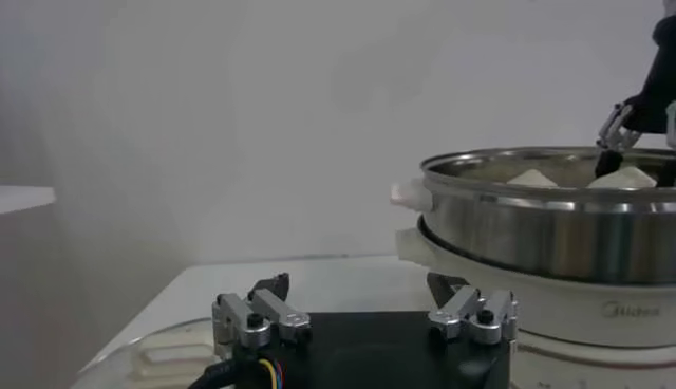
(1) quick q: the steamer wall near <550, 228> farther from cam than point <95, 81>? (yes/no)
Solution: No.
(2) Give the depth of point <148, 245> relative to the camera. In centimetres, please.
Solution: 70 centimetres.
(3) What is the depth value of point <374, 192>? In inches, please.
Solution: 27 inches.
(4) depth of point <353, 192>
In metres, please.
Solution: 0.68 metres.
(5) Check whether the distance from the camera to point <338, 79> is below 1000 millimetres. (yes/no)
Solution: Yes.
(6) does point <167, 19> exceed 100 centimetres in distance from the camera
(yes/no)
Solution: No.
